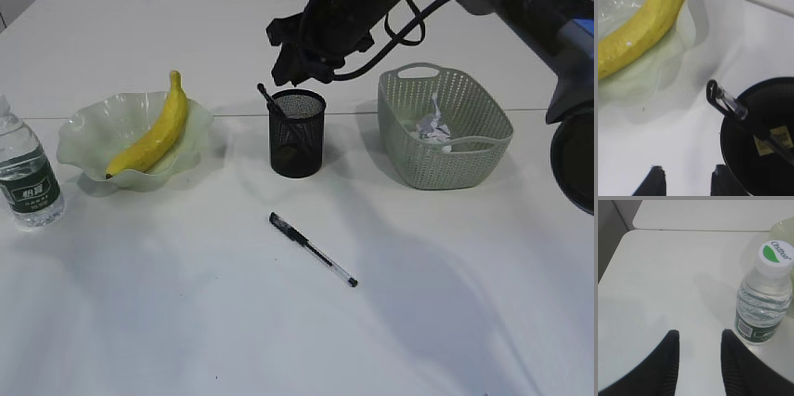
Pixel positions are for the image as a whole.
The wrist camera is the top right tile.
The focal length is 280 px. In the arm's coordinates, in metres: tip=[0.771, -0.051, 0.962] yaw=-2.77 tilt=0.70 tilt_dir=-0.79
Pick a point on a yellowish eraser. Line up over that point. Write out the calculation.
Yellowish eraser: pixel (782, 135)
Going straight down, the gripper lands at: (736, 172)
Offset right in the picture ≈ 0.045 m
Offset up in the picture ≈ 0.033 m
Picture right, in the arm's axes = (cos(yaw), sin(yaw)) = (cos(-2.77), sin(-2.77)) = (-0.932, -0.363)
Picture up, in the arm's axes = (-sin(yaw), cos(yaw)) = (0.363, -0.932)
Move = offset right × picture right + offset up × picture up = 0.045 × (-0.932, -0.363) + 0.033 × (0.363, -0.932) = (-0.030, -0.047) m
Goal = tip + move = (0.771, -0.051) + (-0.030, -0.047) = (0.741, -0.098) m
Distance to move = √((-0.030)² + (-0.047)²) = 0.056 m
Lined up to begin with (within 0.02 m)? 0.056 ≥ 0.02, so no
